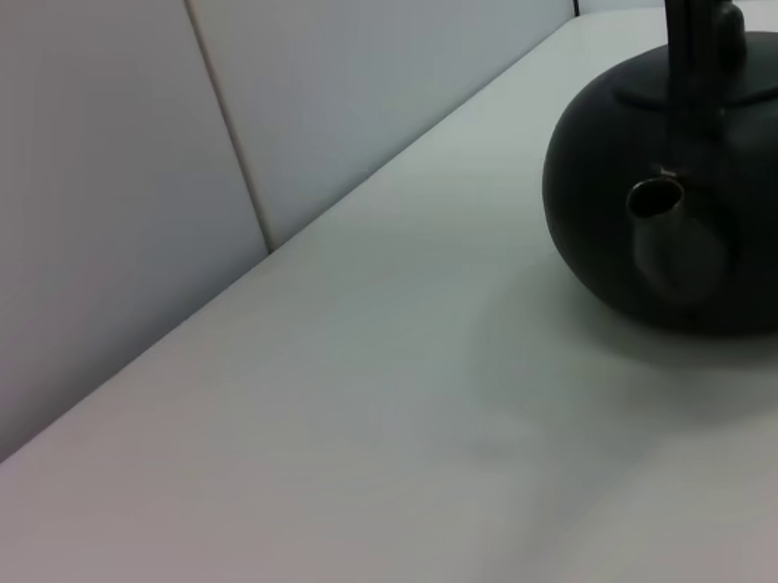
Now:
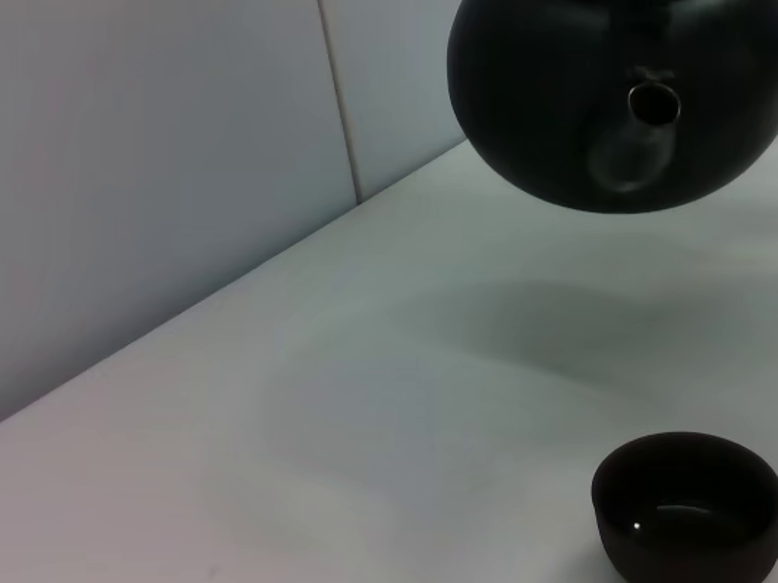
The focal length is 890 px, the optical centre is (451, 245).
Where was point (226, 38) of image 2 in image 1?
[70, 77]
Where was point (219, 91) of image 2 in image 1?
[68, 144]
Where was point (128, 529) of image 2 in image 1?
out of view
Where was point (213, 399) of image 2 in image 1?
[78, 564]
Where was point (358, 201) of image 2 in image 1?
[269, 249]
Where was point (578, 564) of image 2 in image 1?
out of view
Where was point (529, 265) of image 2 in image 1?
[476, 329]
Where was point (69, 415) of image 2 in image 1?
out of view
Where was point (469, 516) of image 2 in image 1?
out of view
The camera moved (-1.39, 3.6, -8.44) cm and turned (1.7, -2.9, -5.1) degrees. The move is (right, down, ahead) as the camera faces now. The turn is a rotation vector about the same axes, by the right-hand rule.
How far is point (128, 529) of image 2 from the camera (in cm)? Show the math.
In image 1: out of view, so can't triangulate
Estimated depth ≈ 31.0 cm
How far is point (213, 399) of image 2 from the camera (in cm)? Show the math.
In image 1: (78, 564)
Lens distortion: small
Corrected for the turn = (78, 564) rotated by (-1.7, 2.9, 5.1) degrees = (99, 555)
Disparity in y = 555 - 399 = 156 px
Pixels from centre = 555 - 245 = 310 px
Depth = (focal length · move down - pixels from centre · move ahead) / disparity = (890 · 3.6 - 310 · (-8.44)) / 156 = (3204 - (-2616.4)) / 156 = 5820.4 / 156 = 37.3 cm
